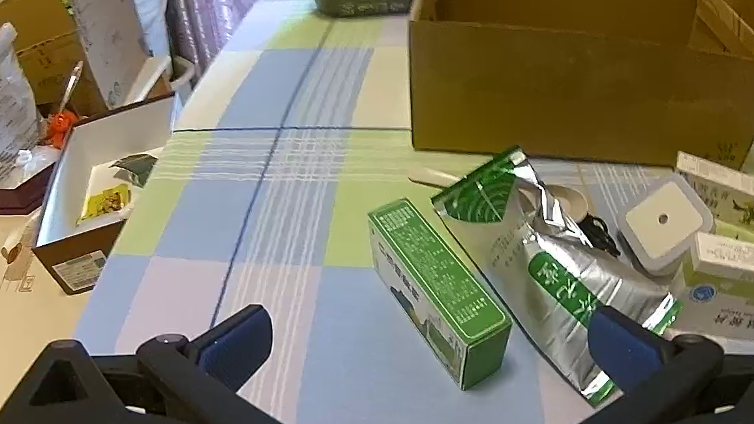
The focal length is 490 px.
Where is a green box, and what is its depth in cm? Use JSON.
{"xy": [442, 298], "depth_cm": 26.0}
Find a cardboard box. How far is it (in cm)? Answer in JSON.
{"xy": [537, 53], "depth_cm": 36.5}
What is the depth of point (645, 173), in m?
0.43
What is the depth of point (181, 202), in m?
0.39
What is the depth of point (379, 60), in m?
0.57
